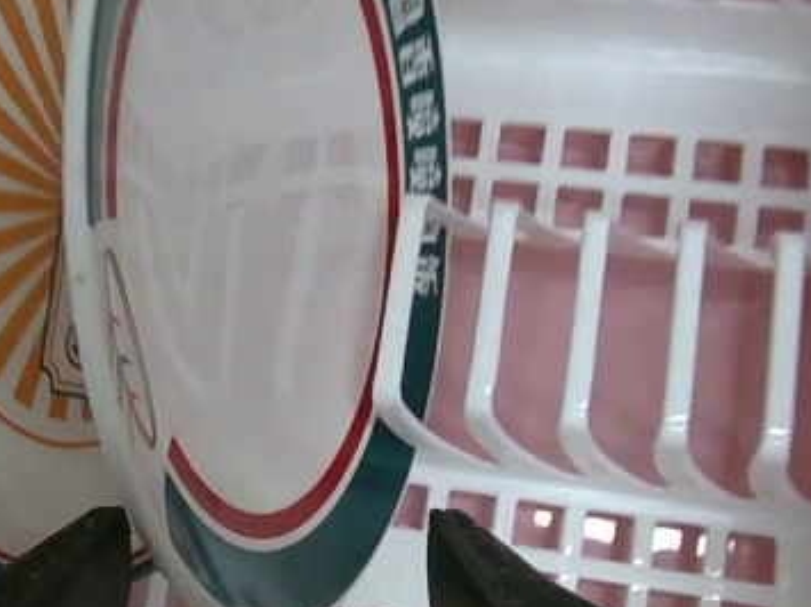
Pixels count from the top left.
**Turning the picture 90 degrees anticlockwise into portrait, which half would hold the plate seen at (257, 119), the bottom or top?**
bottom

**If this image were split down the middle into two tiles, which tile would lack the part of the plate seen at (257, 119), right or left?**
right

